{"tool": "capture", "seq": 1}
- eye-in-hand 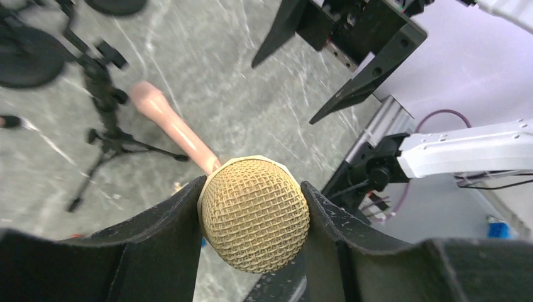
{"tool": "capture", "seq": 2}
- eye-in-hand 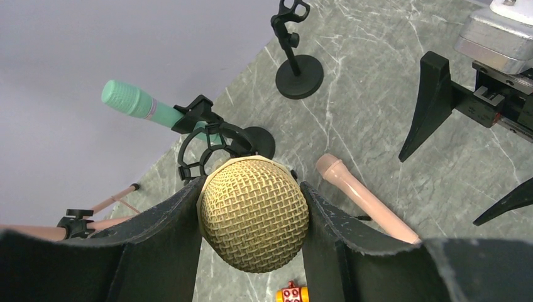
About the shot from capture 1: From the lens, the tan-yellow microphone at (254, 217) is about 0.112 m away.
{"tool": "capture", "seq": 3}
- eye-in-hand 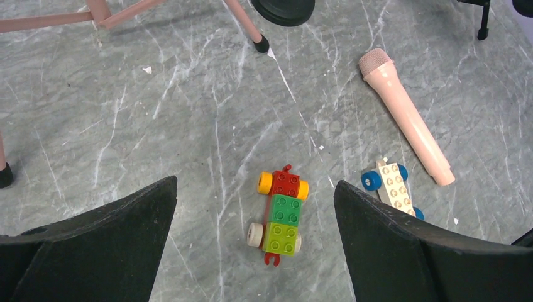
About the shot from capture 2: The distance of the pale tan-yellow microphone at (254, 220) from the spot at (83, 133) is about 0.593 m.
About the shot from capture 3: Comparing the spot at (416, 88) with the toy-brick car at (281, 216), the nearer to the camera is the toy-brick car at (281, 216).
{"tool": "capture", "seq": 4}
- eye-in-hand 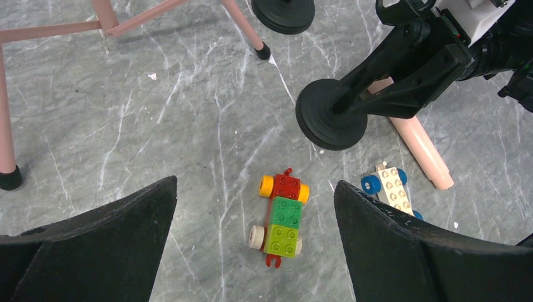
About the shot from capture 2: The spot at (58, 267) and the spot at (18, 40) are 0.533 m apart.
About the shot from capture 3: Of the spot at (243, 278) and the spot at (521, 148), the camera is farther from the spot at (521, 148).
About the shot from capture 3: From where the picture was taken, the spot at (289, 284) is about 0.331 m away.
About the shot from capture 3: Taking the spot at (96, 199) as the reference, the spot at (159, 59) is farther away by 0.063 m.
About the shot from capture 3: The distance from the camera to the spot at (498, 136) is 0.491 m.
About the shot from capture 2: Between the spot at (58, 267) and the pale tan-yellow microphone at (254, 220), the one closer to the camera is the spot at (58, 267).
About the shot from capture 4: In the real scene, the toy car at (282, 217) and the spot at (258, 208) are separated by 0.053 m, point to point.
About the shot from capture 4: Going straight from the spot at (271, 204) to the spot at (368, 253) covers 0.237 m.
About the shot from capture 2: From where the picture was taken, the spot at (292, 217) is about 0.114 m away.
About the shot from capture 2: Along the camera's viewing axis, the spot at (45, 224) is 0.648 m out.
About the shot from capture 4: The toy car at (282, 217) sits 0.308 m from the camera.
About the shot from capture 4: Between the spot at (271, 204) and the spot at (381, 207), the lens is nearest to the spot at (381, 207).
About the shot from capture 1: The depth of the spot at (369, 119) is 0.677 m.
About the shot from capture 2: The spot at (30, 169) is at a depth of 0.542 m.
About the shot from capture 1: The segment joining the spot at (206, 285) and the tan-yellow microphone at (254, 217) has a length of 0.365 m.
